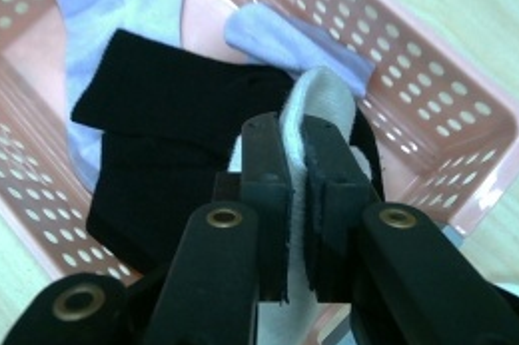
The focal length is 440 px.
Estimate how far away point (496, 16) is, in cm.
30.2
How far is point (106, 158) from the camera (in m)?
0.26
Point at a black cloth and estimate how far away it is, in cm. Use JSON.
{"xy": [168, 98], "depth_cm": 27.8}
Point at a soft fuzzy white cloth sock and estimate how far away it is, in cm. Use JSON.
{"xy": [282, 42], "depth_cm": 27.5}
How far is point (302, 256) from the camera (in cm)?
9.2
